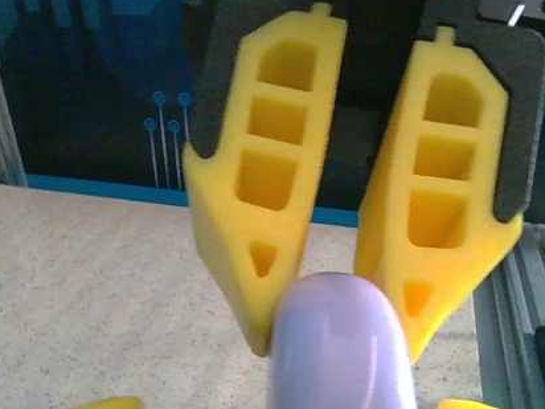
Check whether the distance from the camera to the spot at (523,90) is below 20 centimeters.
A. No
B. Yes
B.
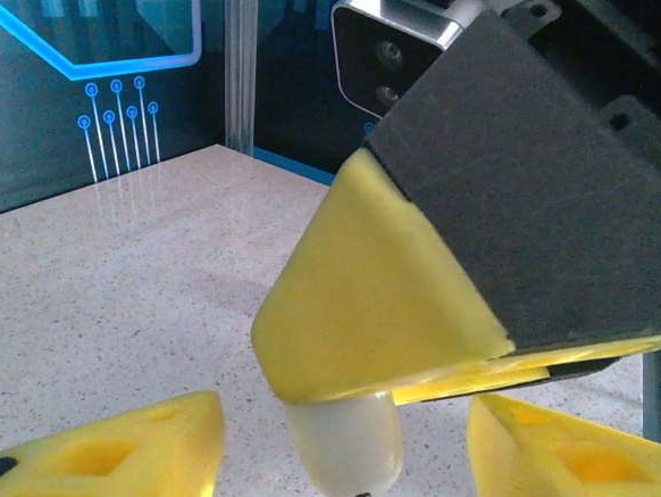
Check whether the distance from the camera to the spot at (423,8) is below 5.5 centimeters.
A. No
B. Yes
A.
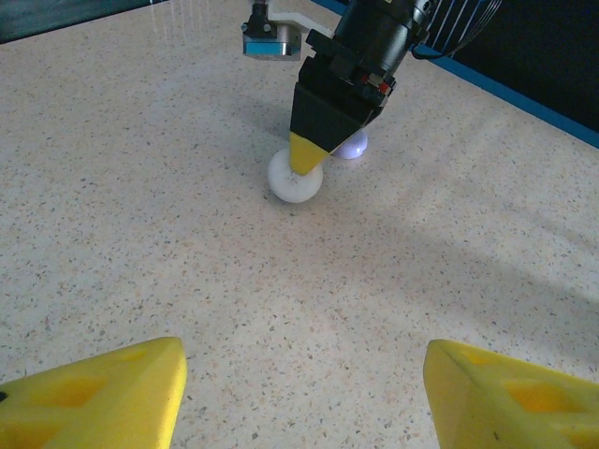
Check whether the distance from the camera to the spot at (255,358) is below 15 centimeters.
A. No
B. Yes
A.
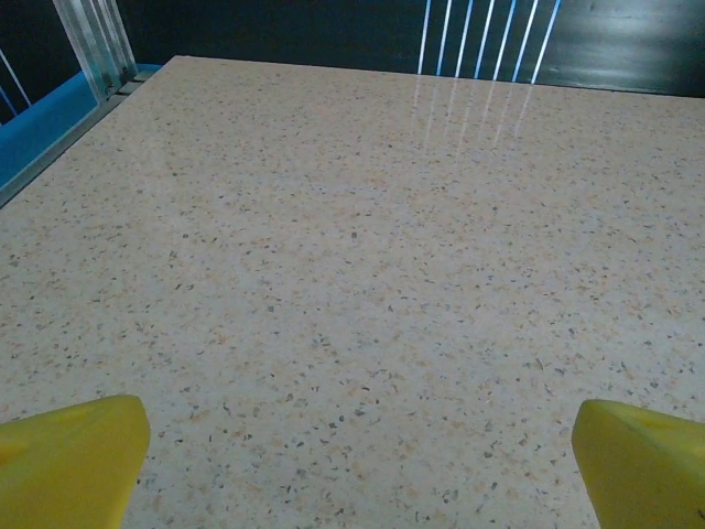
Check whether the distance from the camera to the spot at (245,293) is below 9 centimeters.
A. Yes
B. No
B.
